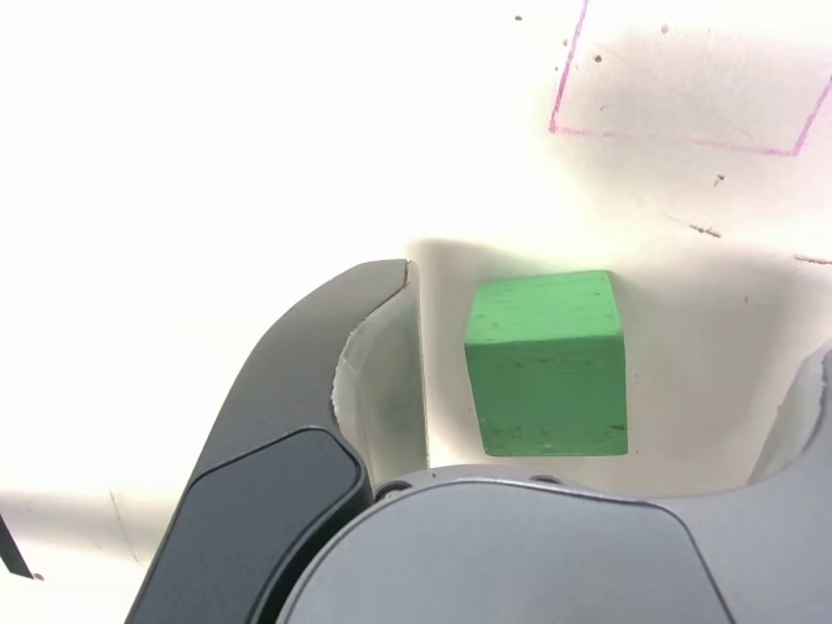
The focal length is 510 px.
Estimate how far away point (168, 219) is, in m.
0.18
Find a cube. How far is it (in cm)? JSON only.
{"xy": [547, 362], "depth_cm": 12.7}
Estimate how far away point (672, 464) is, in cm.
18.7
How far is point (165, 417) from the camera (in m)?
0.24
